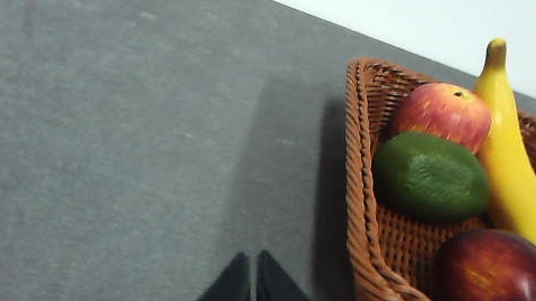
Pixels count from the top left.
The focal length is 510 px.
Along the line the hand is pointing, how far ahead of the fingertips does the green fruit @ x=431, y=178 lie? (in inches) Around 7.7 inches.
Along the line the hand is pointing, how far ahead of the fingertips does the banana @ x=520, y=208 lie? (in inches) Around 8.1 inches.
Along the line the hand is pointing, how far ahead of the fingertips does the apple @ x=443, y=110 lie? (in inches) Around 10.1 inches.
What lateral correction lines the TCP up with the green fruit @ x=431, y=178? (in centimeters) 11.3 centimeters right.
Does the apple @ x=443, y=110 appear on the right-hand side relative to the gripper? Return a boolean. True
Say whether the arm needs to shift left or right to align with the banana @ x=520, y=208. Right.
